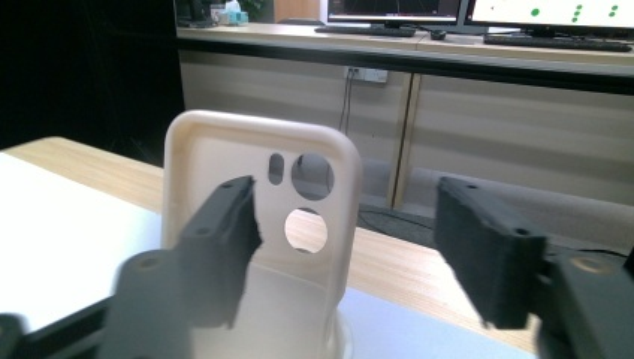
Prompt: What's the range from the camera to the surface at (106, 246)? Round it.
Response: 30cm.

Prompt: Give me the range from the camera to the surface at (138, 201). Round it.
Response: 40cm.

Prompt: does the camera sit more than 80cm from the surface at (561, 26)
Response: Yep.

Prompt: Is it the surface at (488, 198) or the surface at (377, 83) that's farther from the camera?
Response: The surface at (377, 83).

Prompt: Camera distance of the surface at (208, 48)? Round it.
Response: 110cm.

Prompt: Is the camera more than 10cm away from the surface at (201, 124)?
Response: Yep.

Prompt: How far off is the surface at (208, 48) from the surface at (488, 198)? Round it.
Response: 118cm.

